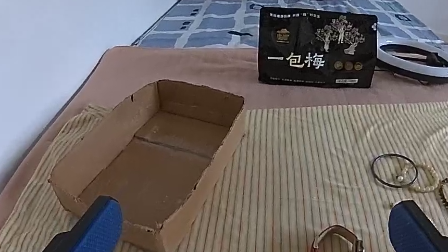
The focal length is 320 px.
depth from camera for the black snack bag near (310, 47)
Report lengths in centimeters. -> approx. 60.9 cm
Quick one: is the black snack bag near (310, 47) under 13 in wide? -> yes
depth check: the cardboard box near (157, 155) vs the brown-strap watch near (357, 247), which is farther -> the cardboard box
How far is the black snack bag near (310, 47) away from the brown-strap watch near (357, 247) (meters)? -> approx. 0.403 m
